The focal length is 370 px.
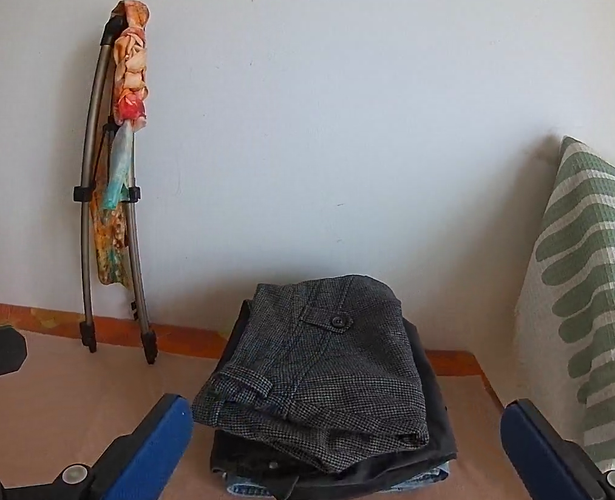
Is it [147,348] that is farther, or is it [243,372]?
[147,348]

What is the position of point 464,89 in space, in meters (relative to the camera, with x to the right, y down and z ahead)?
(0.225, -0.244, 0.490)

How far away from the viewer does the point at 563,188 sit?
1.529 ft

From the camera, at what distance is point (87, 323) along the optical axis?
0.51 meters

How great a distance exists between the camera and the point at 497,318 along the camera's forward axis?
0.62 metres

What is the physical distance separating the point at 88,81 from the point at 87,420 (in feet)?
1.62

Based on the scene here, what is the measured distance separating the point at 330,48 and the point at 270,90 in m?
0.10

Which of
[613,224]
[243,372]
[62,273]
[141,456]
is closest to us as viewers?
[141,456]

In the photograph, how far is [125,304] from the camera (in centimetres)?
61.7

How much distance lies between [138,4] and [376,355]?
0.54 m

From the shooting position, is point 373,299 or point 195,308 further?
point 195,308

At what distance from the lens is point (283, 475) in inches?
12.74

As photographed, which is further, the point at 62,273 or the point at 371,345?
the point at 62,273

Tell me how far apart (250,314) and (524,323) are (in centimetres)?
41.0

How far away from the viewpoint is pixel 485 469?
0.38 metres

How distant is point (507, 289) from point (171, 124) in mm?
619

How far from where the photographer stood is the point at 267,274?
23.46 inches

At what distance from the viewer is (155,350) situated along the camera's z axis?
1.695 ft

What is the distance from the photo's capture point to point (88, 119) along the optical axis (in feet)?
1.39

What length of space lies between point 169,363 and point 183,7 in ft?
1.74

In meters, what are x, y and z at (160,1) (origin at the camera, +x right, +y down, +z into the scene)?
(-0.227, -0.375, 0.444)

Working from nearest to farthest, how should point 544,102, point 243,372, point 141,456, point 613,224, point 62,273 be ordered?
point 141,456, point 243,372, point 613,224, point 544,102, point 62,273

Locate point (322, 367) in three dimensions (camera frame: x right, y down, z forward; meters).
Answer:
(0.014, 0.118, 0.366)
